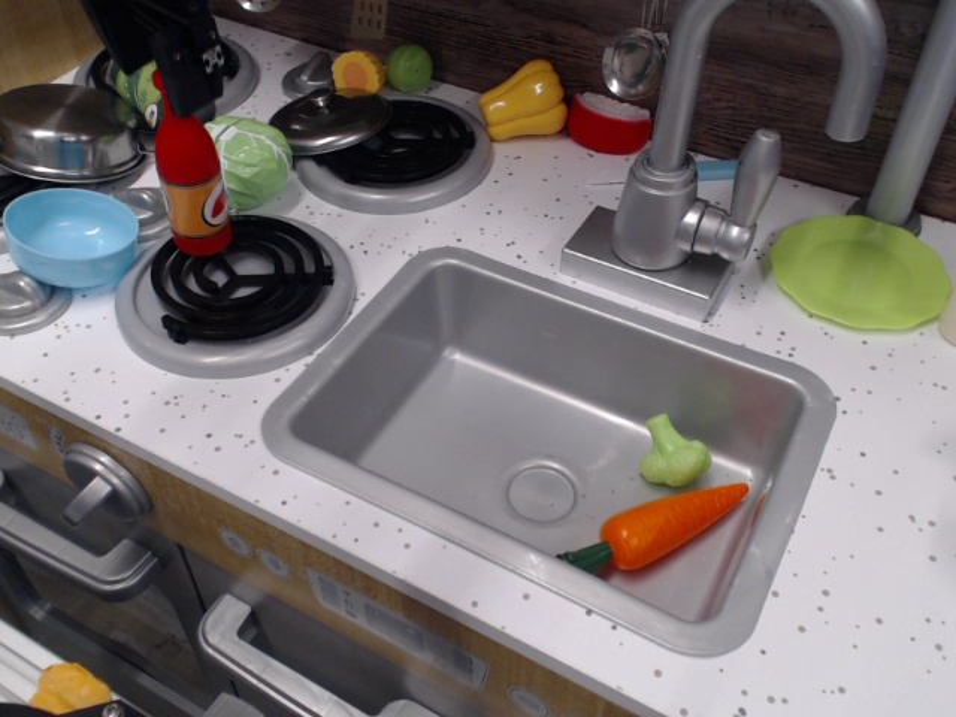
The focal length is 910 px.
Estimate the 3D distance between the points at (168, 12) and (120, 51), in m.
0.079
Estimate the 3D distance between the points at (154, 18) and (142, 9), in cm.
0.9
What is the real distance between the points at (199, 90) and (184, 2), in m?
0.054
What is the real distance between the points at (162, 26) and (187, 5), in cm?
2.7
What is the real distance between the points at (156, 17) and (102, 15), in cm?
3.8
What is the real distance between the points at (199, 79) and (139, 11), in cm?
4.0
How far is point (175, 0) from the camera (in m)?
0.405
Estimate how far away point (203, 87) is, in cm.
45.2
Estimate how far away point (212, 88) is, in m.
0.457
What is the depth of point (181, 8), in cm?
40.3
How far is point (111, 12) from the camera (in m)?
0.447
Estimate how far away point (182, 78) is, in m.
0.427
